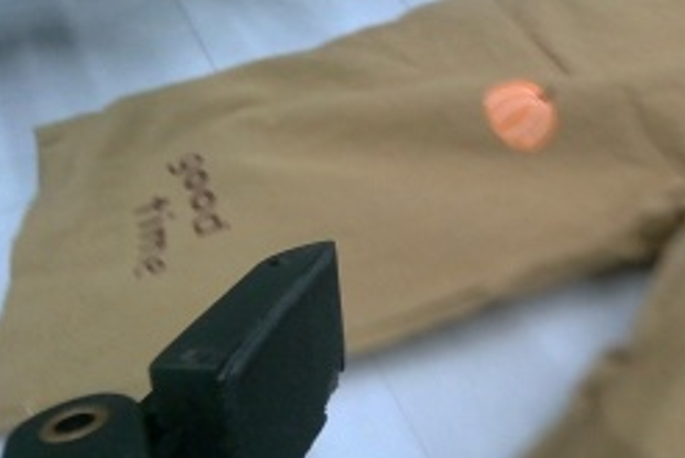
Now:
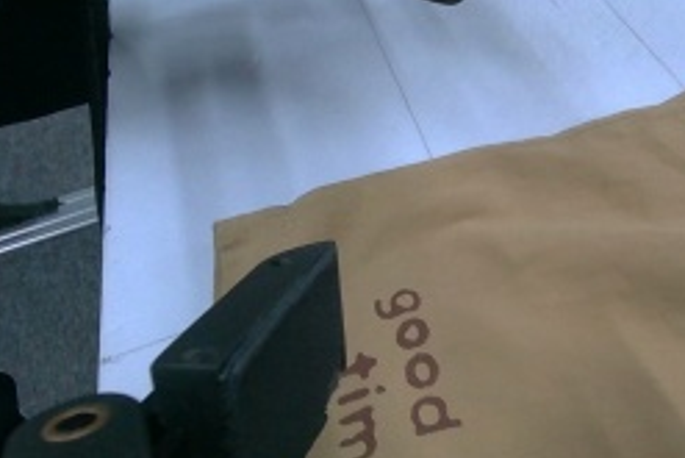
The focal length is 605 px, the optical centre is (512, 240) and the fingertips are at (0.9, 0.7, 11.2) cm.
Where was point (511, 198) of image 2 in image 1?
[275, 91]
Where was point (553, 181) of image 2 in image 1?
[306, 77]
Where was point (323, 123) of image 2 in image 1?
[130, 66]
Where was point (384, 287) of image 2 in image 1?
[174, 154]
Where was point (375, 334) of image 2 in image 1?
[166, 182]
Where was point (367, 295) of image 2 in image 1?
[160, 163]
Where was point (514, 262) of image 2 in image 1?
[272, 127]
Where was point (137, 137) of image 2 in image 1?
out of view
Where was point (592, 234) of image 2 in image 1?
[331, 105]
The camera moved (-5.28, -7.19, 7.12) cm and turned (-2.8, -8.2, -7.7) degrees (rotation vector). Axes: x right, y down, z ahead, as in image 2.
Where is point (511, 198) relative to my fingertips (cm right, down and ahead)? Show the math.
Same point in image 1: (275, 91)
Lens distortion: small
Corrected for the turn = (275, 91) rotated by (2.8, 8.2, 7.7) degrees = (390, 42)
Parallax in y = 42 − 198 = -156 px
Pixels from centre = 42 − 240 = -198 px
Depth = (focal length × move down − pixels from centre × move ahead) ÷ parallax = (605 × (-7.19) − (-198) × 7.12) ÷ (-156) = (-4349.95 − (-1409.76)) ÷ (-156) = -2940.19 ÷ (-156) = 18.8 cm
Right of the camera = (x − centre x) × depth ÷ focal length = (511 − 512) × 18.8 ÷ 605 = 0.0 cm
Down from the camera = (y − centre y) × depth ÷ focal length = (198 − 240) × 18.8 ÷ 605 = -1.3 cm
From the fingertips = (right, down, depth) − fingertips = (0.0, -1.3, 18.8) − (0.9, 0.7, 11.2) = (-0.9, -2.0, 7.6) cm
Would the fingertips close on that exact spot? no
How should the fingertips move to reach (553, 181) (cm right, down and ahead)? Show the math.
Same point in image 1: (306, 77)
Lens distortion: small
Corrected for the turn = (306, 77) rotated by (2.8, 8.2, 7.7) degrees = (421, 31)
Parallax in y = 31 − 181 = -150 px
Pixels from centre = 31 − 240 = -209 px
Depth = (focal length × move down − pixels from centre × move ahead) ÷ parallax = (605 × (-7.19) − (-209) × 7.12) ÷ (-150) = (-4349.95 − (-1488.08)) ÷ (-150) = -2861.87 ÷ (-150) = 19.1 cm
Right of the camera = (x − centre x) × depth ÷ focal length = (553 − 512) × 19.1 ÷ 605 = 1.3 cm
Down from the camera = (y − centre y) × depth ÷ focal length = (181 − 240) × 19.1 ÷ 605 = -1.9 cm
From the fingertips = (right, down, depth) − fingertips = (1.3, -1.9, 19.1) − (0.9, 0.7, 11.2) = (0.4, -2.6, 7.9) cm
Would the fingertips close on that exact spot? no
